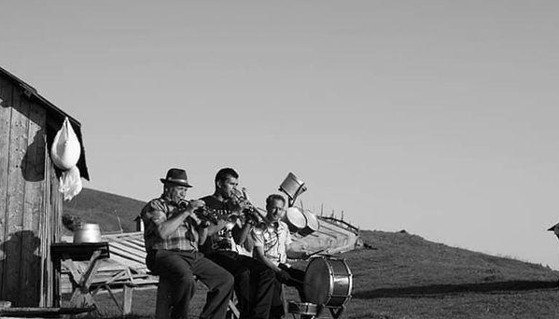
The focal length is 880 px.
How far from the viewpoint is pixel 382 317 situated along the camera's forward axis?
17.0 metres

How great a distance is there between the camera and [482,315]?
2112 cm

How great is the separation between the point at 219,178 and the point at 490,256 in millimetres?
35323

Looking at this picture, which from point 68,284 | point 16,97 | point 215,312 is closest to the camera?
point 215,312

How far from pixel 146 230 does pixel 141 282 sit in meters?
21.0

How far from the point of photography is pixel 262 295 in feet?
42.4

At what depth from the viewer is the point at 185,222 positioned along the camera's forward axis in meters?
12.6

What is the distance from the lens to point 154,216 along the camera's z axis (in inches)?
478

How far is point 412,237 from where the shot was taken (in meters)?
50.5

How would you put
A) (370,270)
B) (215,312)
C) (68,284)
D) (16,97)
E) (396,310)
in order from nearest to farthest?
(215,312), (16,97), (396,310), (68,284), (370,270)

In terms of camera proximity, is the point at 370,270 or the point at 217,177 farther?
the point at 370,270

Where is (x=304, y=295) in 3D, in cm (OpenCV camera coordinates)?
(42, 224, 1449)

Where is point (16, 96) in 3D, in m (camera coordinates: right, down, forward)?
(-4.81, -1.15, 16.31)

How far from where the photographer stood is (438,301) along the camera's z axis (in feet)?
83.5

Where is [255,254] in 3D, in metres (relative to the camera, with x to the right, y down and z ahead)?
(-0.37, 1.47, 13.66)

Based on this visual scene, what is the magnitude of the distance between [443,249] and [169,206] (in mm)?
36825

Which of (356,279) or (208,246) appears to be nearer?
(208,246)

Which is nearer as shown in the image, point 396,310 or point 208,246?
point 208,246

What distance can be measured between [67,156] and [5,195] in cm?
128

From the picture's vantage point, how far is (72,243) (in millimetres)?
16497

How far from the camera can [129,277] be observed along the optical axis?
2683 cm

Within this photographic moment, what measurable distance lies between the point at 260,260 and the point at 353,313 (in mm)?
8918

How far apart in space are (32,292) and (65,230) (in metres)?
25.6
